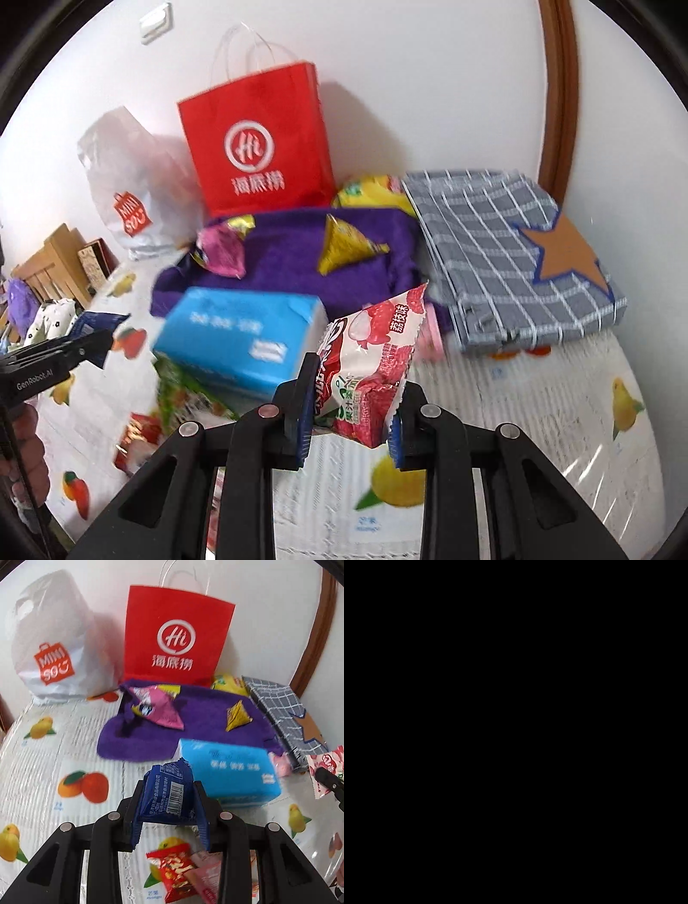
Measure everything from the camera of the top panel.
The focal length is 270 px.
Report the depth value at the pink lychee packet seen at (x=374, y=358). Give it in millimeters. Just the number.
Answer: 84
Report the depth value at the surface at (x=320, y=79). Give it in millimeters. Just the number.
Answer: 349
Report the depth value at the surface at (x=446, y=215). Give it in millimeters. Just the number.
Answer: 339
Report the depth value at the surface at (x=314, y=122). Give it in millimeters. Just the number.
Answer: 311
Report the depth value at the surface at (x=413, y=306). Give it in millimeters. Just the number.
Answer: 90
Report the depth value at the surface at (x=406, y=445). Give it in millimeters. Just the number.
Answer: 65
